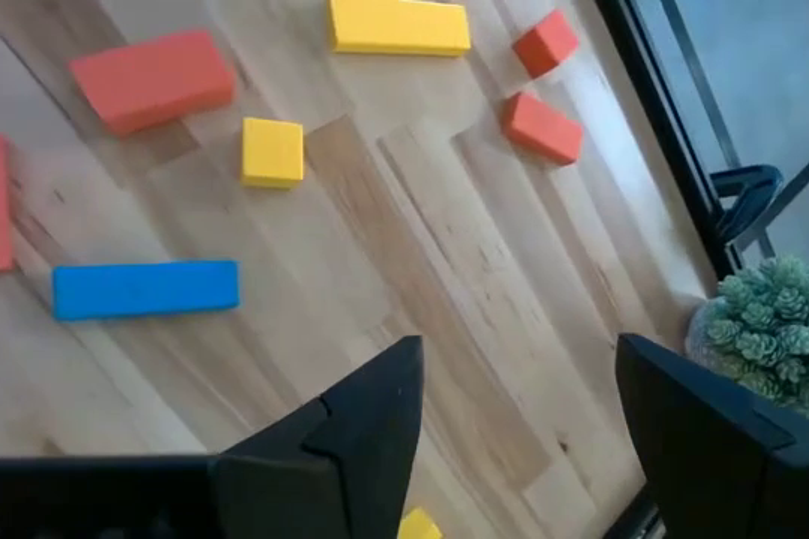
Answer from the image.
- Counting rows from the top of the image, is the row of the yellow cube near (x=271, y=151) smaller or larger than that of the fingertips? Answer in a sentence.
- The row number is smaller for the yellow cube near (x=271, y=151).
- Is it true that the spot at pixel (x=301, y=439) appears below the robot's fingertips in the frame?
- Yes.
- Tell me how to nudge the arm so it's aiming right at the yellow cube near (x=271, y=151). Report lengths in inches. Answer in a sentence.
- Correction is 4.7 inches left and 1.0 inches up.
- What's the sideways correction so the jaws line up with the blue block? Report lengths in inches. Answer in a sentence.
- It comes to 6.4 inches left.
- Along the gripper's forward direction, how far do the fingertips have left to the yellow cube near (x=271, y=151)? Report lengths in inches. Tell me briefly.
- 6.3 inches.
